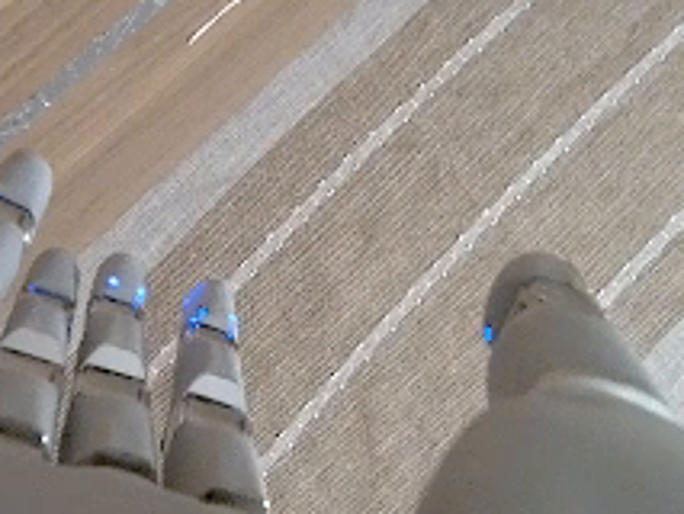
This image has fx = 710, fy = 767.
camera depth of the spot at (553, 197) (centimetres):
63.0
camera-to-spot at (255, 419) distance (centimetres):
51.6
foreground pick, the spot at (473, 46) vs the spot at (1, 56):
spot at (1, 56)
